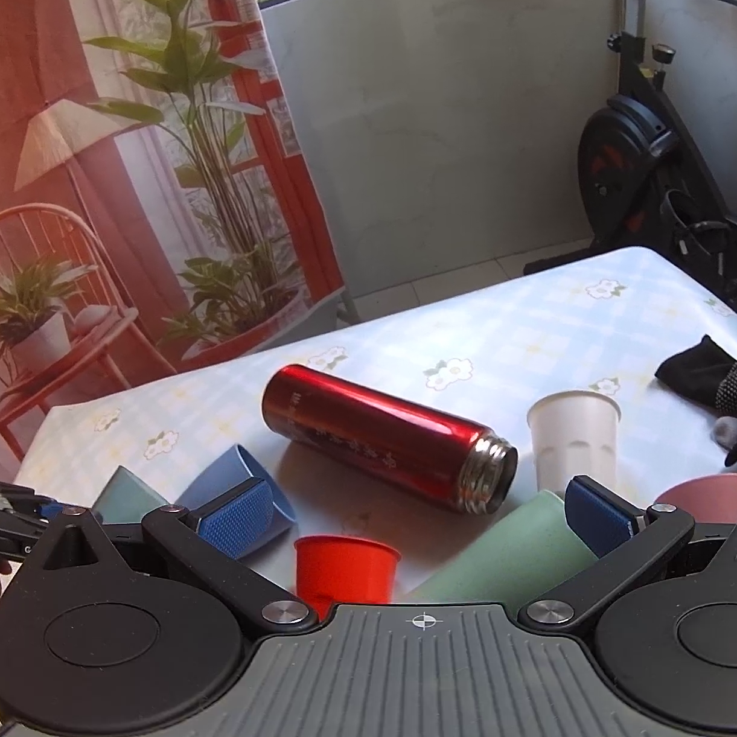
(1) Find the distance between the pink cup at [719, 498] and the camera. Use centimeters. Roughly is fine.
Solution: around 19 cm
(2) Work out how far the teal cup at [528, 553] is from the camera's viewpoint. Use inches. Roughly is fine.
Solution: around 8 in
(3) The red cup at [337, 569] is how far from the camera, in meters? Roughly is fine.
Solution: around 0.23 m
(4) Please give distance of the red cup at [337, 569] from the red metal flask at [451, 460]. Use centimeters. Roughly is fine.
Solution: around 9 cm
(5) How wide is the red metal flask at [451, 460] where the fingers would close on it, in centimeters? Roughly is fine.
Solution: around 5 cm
